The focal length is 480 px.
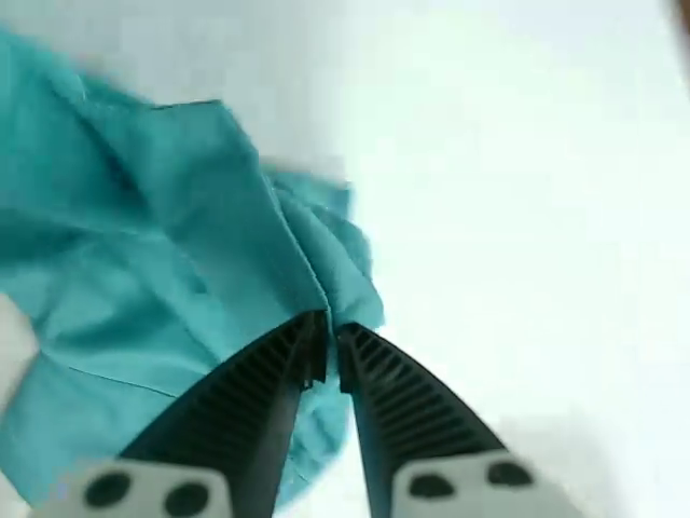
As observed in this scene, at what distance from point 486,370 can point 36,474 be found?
226 millimetres

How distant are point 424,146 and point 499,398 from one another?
148mm

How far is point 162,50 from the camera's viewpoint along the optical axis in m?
0.219

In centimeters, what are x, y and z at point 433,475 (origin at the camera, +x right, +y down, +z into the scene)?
(1.2, 3.3, 7.5)

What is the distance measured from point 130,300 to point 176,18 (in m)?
0.127

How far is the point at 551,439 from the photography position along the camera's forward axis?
291 millimetres

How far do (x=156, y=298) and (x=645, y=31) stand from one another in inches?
12.40

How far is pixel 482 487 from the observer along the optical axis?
0.237ft

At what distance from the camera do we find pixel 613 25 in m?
0.288

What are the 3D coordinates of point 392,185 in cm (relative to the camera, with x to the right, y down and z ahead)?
(2.0, -3.9, 25.3)

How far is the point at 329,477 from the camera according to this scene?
9.98 inches

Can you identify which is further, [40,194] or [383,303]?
[383,303]

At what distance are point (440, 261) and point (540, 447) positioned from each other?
5.09 inches

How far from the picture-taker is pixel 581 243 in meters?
0.290

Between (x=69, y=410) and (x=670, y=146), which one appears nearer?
(x=69, y=410)

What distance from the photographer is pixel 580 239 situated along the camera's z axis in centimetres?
28.9

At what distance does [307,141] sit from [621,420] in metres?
0.256

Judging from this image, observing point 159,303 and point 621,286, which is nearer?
point 159,303

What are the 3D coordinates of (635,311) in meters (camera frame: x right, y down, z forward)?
(0.175, 0.032, 0.304)

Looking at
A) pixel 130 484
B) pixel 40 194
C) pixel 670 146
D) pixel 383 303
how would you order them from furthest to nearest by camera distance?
pixel 670 146 > pixel 383 303 > pixel 40 194 > pixel 130 484

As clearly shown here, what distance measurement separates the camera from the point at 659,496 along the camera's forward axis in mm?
321

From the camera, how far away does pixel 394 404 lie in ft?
0.324

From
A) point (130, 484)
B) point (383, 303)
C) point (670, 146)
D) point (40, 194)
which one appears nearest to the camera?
point (130, 484)
